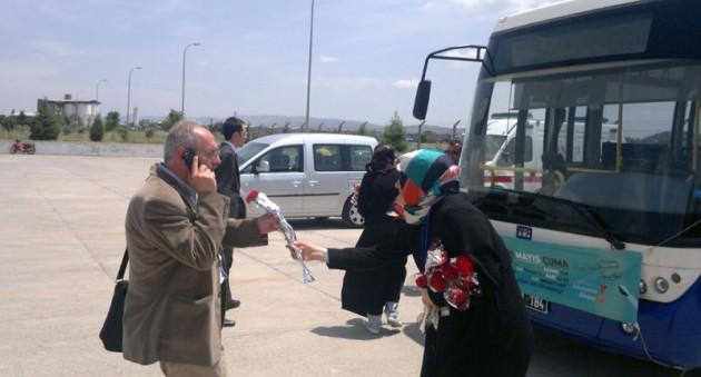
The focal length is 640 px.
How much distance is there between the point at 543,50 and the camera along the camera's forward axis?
543cm

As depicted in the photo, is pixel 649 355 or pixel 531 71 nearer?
pixel 649 355

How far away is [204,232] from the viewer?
8.89ft

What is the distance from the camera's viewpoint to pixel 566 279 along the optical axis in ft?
15.4

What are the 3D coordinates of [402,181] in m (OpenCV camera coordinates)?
(0.26, -0.03, 3.25)

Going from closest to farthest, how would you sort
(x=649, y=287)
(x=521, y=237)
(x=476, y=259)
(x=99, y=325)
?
(x=476, y=259)
(x=649, y=287)
(x=521, y=237)
(x=99, y=325)

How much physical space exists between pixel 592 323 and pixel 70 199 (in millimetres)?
15038

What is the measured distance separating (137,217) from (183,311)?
18.0 inches

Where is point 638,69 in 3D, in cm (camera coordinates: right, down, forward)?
(215, -89, 477)

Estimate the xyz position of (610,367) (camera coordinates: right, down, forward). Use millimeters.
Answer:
(2239, 1544, 5512)

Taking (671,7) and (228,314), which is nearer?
(671,7)

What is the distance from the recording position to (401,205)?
3.23 meters

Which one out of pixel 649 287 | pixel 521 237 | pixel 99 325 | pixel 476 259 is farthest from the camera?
pixel 99 325

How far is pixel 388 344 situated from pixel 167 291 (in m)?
3.41

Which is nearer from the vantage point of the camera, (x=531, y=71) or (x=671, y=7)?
(x=671, y=7)

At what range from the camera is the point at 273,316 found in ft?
21.5

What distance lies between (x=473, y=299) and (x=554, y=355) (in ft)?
11.3

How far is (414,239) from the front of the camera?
16.8ft

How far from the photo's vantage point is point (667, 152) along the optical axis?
4.58 meters

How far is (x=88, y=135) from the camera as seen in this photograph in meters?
54.3

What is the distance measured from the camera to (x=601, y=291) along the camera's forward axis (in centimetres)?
448

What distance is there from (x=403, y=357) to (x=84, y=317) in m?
3.19

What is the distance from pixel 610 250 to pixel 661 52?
1489mm
